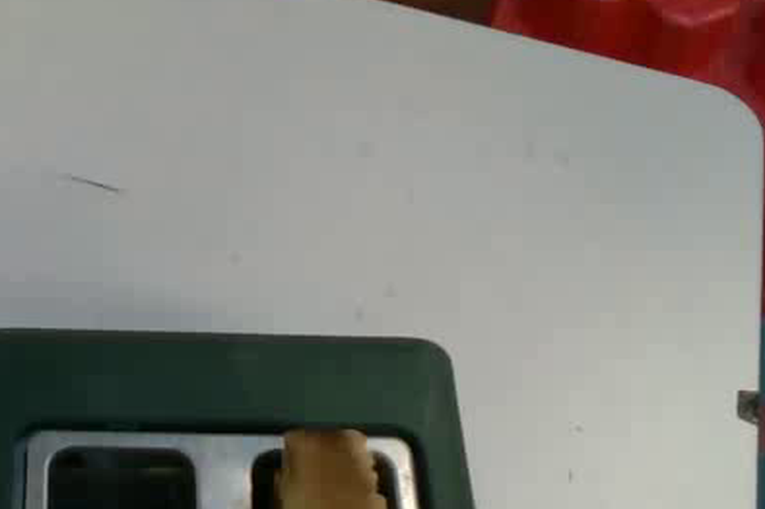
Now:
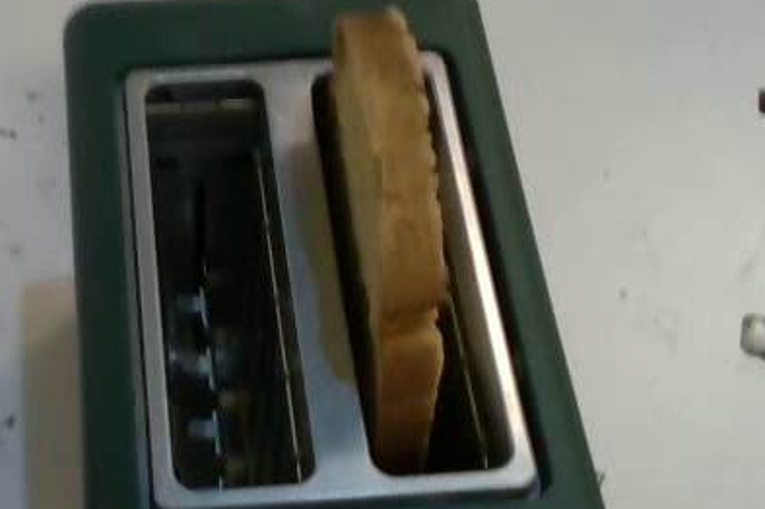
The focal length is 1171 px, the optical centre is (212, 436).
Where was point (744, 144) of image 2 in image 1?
[720, 445]
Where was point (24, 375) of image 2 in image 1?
out of view
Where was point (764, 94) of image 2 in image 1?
[743, 396]
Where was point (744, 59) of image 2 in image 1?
[721, 351]
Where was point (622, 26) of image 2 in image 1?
[593, 301]
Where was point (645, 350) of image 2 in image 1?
out of view
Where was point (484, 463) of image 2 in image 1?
out of view
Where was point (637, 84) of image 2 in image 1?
[607, 370]
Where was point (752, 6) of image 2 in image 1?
[731, 291]
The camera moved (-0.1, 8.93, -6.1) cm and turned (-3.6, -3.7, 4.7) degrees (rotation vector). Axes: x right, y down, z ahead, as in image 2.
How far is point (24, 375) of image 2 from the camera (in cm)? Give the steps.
Same point in image 1: out of view, so can't triangulate
Depth by eye ≈ 47.9 cm
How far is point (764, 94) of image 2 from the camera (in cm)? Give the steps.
Same point in image 1: (743, 396)
Lens distortion: too large to triangulate
Depth by eye ≈ 54.7 cm
